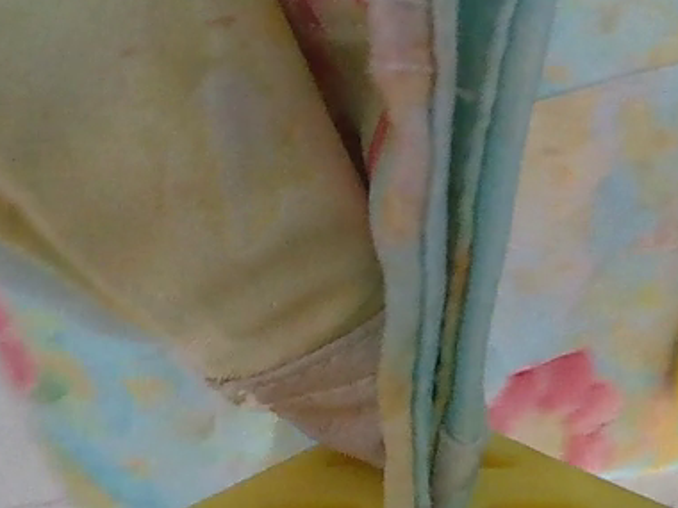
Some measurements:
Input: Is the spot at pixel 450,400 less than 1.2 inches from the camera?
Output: No.
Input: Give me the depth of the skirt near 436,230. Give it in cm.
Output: About 6.9 centimetres.
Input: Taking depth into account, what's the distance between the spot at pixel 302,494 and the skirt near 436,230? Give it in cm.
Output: About 3.0 centimetres.
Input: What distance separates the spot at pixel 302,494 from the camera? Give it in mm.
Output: About 75 millimetres.
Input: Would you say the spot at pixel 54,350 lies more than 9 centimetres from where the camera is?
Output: Yes.
